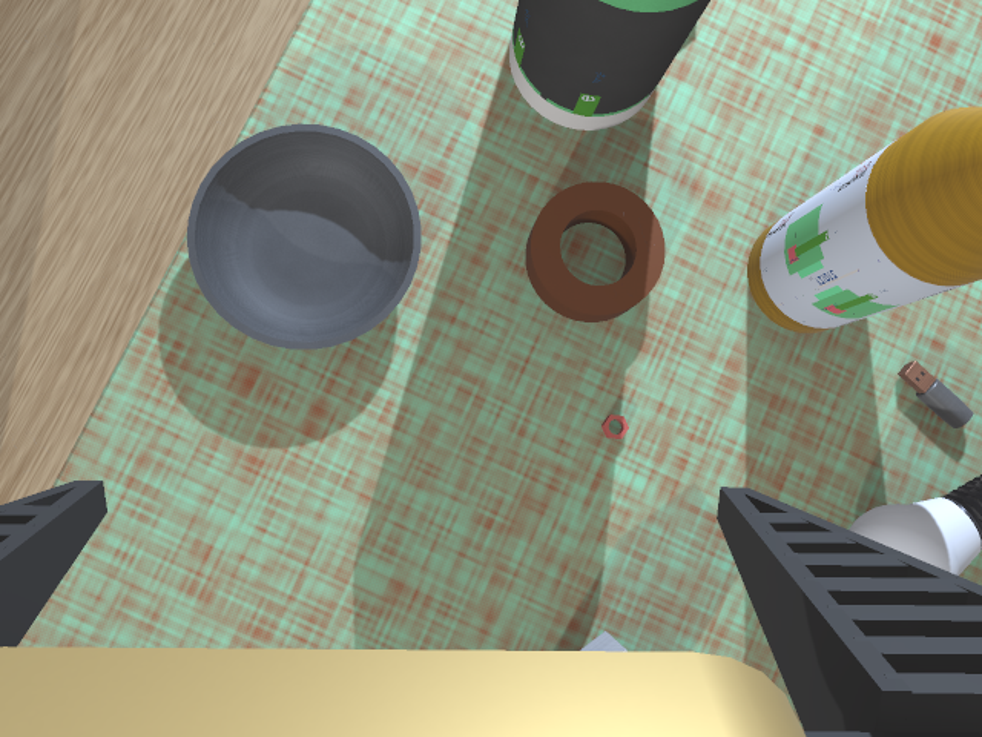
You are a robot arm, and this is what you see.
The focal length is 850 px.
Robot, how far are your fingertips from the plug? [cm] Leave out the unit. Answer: 30.9
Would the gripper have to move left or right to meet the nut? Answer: right
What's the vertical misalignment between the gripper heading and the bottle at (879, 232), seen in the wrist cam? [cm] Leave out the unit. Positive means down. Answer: -1.6
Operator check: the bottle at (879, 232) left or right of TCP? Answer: right
